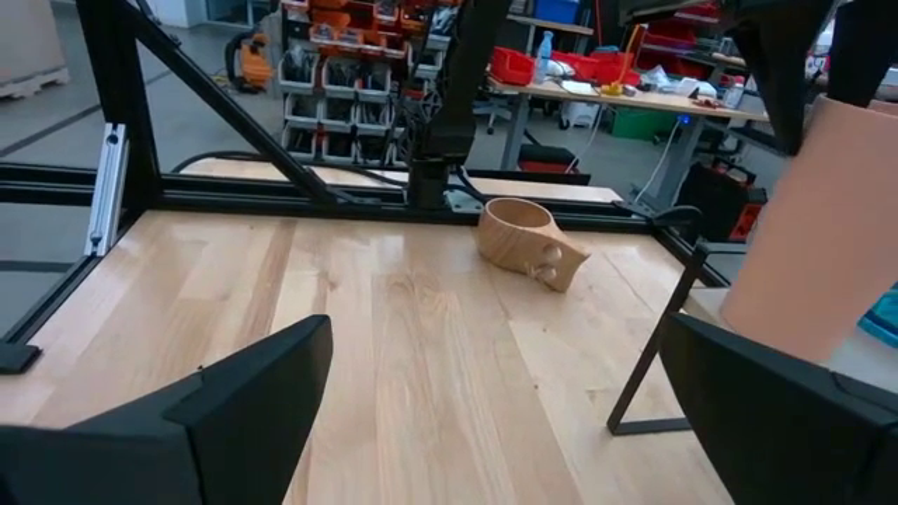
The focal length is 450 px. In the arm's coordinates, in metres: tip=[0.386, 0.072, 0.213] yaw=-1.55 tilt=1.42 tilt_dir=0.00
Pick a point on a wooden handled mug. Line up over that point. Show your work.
Wooden handled mug: at (531, 240)
Spot straight below the gripper: below the image
Error right in the image ≈ 0.101 m
Error up in the image ≈ 0.384 m
Image right, in the arm's axes = (cos(yaw), sin(yaw)) = (cos(-1.55), sin(-1.55)) = (0.021, -1.000)
Image up, in the arm's axes = (-sin(yaw), cos(yaw)) = (1.000, 0.021)
Move = error right × image right + error up × image up = 0.101 × (0.021, -1.000) + 0.384 × (1.000, 0.021) = (0.386, -0.093) m
Target = tip + move = (0.386, 0.072) + (0.386, -0.093) = (0.772, -0.021) m
Length of the move = √(0.386² + (-0.093)²) = 0.397 m
Lined up to begin with (within 0.02 m)? 0.397 ≥ 0.02, so no
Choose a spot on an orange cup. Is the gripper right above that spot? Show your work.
Orange cup: at (806, 230)
Spot straight below the gripper: below the image
Error right in the image ≈ 0.172 m
Error up in the image ≈ 0.118 m
Image right, in the arm's axes = (cos(yaw), sin(yaw)) = (cos(-1.55), sin(-1.55)) = (0.021, -1.000)
Image up, in the arm's axes = (-sin(yaw), cos(yaw)) = (1.000, 0.021)
Move = error right × image right + error up × image up = 0.172 × (0.021, -1.000) + 0.118 × (1.000, 0.021) = (0.122, -0.170) m
Target = tip + move = (0.386, 0.072) + (0.122, -0.170) = (0.508, -0.098) m
Length of the move = √(0.122² + (-0.170)²) = 0.209 m
Lined up (within 0.02 m)? 0.209 ≥ 0.02, so no
